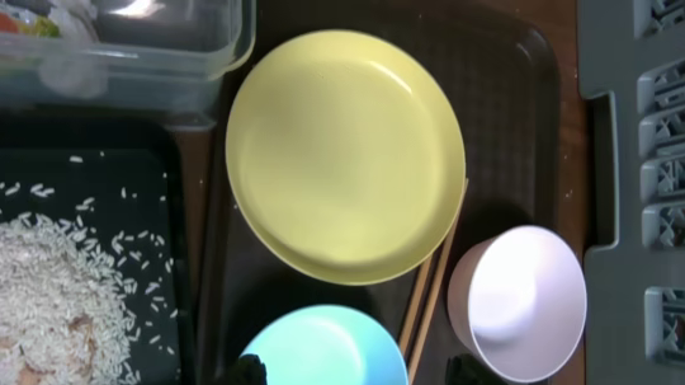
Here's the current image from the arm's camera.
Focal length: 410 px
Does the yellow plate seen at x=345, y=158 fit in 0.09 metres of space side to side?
No
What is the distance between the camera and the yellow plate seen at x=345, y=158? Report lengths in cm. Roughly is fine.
32
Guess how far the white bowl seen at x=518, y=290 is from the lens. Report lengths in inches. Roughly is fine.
15
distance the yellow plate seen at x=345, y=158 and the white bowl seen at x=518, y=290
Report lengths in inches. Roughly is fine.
8
